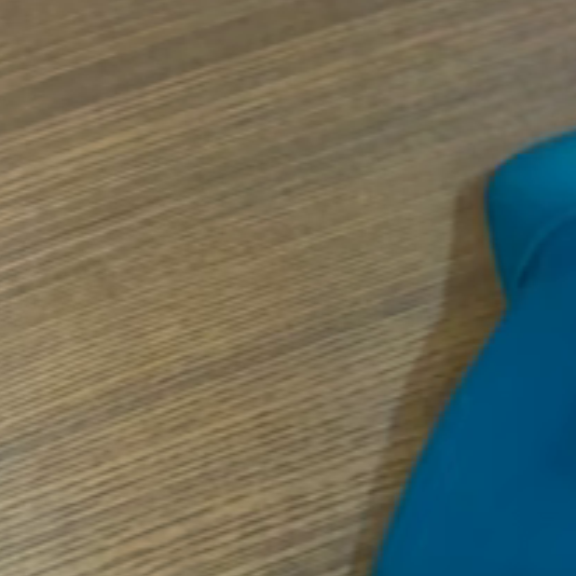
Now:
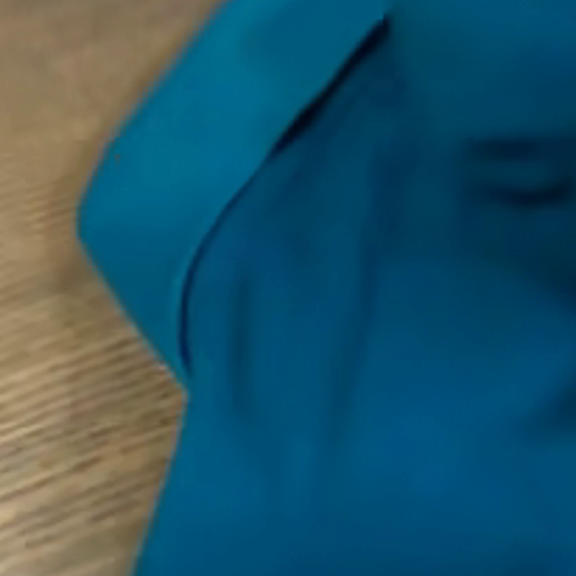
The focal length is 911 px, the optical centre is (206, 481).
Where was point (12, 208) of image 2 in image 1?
[189, 320]
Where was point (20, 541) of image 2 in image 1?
[188, 548]
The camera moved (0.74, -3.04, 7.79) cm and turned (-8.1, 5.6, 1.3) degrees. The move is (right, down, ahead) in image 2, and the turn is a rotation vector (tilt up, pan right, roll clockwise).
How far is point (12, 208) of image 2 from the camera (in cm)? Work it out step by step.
Same point in image 1: (189, 320)
Lens distortion: small
With the camera's turn undone = (189, 320) rotated by (8.1, -5.6, -1.3) degrees = (92, 183)
Disparity in x = 92 - 12 = 80 px
Pixels from centre = 92 - 206 = -114 px
Depth = (focal length * move right - pixels from centre * move ahead) / disparity = (911 * 0.74 - (-114) * 7.79) / 80 = (674.14 - (-888.06)) / 80 = 1562.2 / 80 = 19.5 cm
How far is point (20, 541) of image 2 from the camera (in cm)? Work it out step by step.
Same point in image 1: (188, 548)
Lens distortion: small
With the camera's turn undone = (188, 548) rotated by (8.1, -5.6, -1.3) degrees = (98, 420)
Disparity in y = 420 - 541 = -121 px
Pixels from centre = 420 - 481 = -61 px
Depth = (focal length * move down - pixels from centre * move ahead) / disparity = (911 * (-3.04) - (-61) * 7.79) / (-121) = (-2769.44 - (-475.19)) / (-121) = -2294.25 / (-121) = 19.0 cm
